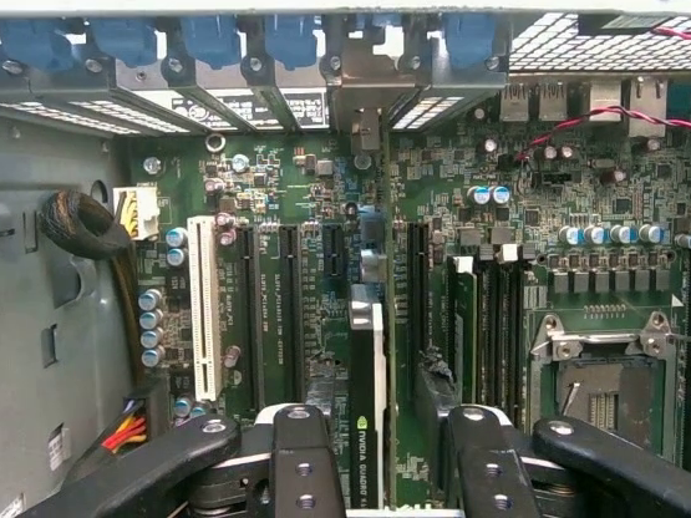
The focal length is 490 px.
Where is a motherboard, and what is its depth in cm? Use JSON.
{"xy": [522, 269], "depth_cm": 23.3}
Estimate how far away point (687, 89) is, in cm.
23.3
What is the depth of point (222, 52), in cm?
11.5
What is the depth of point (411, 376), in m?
0.24
